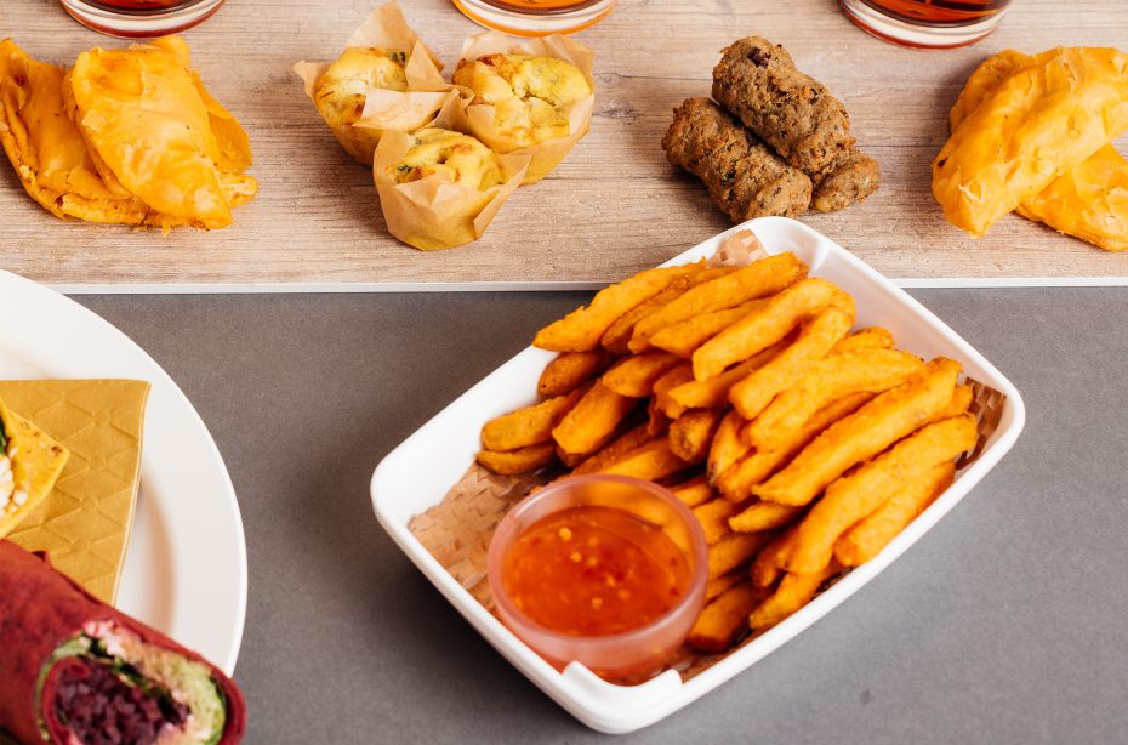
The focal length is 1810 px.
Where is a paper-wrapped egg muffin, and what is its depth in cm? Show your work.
Position in the image: (442, 186)
Opposite edges: (376, 187), (519, 185)
Span in the image = sqrt((519 - 376)**2 + (187 - 185)**2) = 143 px
True span ~ 5.3 cm
Distance from the camera = focal length * true span / span in the image = 1810 * 5.3 / 143 = 67.1 cm
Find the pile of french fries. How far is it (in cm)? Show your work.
Position in the image: (747, 425)
Opposite edges: (547, 367), (947, 483)
Span in the image = sqrt((947 - 547)**2 + (483 - 367)**2) = 416 px
True span ~ 13.0 cm
Distance from the camera = focal length * true span / span in the image = 1810 * 13.0 / 416 = 56.6 cm
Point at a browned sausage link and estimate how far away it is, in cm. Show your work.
Position in the image: (734, 164)
Opposite edges: (673, 118), (801, 214)
Span in the image = sqrt((801 - 673)**2 + (214 - 118)**2) = 160 px
True span ~ 6.2 cm
Distance from the camera = focal length * true span / span in the image = 1810 * 6.2 / 160 = 70.1 cm
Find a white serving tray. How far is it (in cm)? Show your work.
Position in the image: (517, 387)
Opposite edges: (439, 586), (973, 348)
Span in the image = sqrt((973 - 439)**2 + (586 - 348)**2) = 585 px
True span ~ 18.7 cm
Distance from the camera = focal length * true span / span in the image = 1810 * 18.7 / 585 = 57.9 cm
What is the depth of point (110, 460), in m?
0.58
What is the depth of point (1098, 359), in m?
0.68
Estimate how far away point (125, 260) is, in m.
0.68
